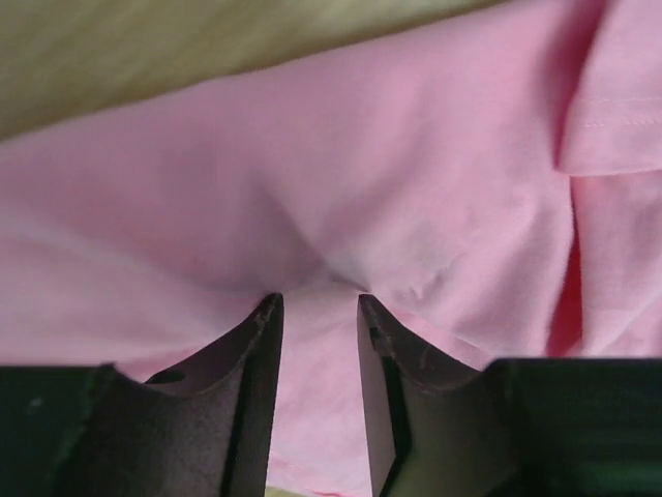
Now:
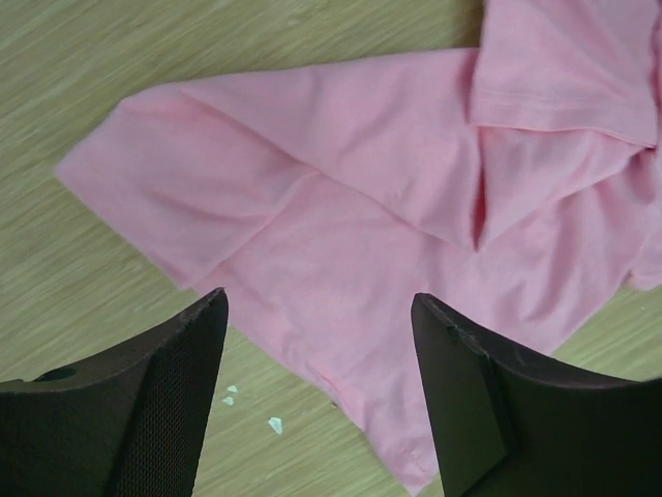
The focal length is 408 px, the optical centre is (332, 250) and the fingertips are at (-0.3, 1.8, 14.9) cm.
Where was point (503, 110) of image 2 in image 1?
[636, 136]
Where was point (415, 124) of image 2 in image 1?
[454, 186]
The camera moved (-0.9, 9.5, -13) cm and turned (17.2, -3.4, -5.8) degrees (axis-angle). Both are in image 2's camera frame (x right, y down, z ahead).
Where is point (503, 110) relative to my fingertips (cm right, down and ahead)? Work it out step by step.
Match in image 1: (636, 136)
Lens distortion: small
With the camera's turn undone = (636, 136) rotated by (-17.2, 3.4, 5.8) degrees = (671, 292)
Disparity in y = 292 - 110 = 182 px
Pixels from centre = 292 - 250 = 42 px
Depth = (focal length × move down - pixels from centre × move ahead) / disparity = (408 × 9.5 - 42 × (-13)) / 182 = (3876 - (-546)) / 182 = 4422 / 182 = 24.3 cm
Right of the camera ≈ 10.3 cm
Down from the camera ≈ -8.5 cm
Offset = (right, down, depth) - fingertips = (10.3, -8.5, 24.3) - (-0.3, 1.8, 14.9) = (10.6, -10.3, 9.4) cm
If I closed now, would that point be between the fingertips? no
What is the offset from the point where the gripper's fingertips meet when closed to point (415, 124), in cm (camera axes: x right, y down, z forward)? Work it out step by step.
Match in image 1: (454, 186)
Lens distortion: small
With the camera's turn undone = (454, 186) rotated by (-17.2, 3.4, 5.8) degrees = (481, 323)
Disparity in y = 323 - 124 = 199 px
Pixels from centre = 323 - 250 = 73 px
Depth = (focal length × move down - pixels from centre × move ahead) / disparity = (408 × 9.5 - 73 × (-13)) / 199 = (3876 - (-949)) / 199 = 4825 / 199 = 24.2 cm
Right of the camera = (x - centre x) × depth / focal length = (415 - 332) × 24.2 / 408 = 4.9 cm
Down from the camera = (y - centre y) × depth / focal length = (124 - 250) × 24.2 / 408 = -7.5 cm
Offset = (right, down, depth) - fingertips = (4.9, -7.5, 24.2) - (-0.3, 1.8, 14.9) = (5.2, -9.3, 9.3) cm
If I closed now, would that point be between the fingertips? no
